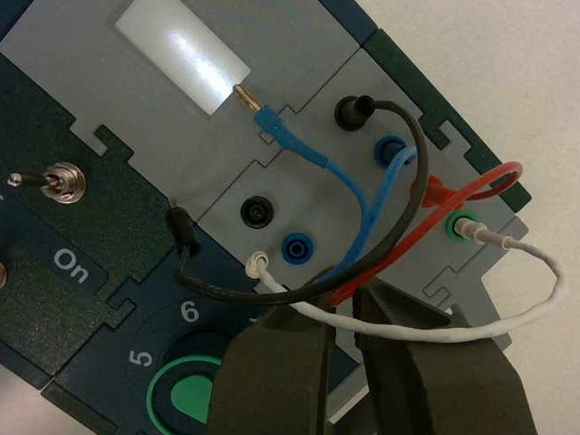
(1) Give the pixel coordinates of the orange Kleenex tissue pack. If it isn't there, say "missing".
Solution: missing
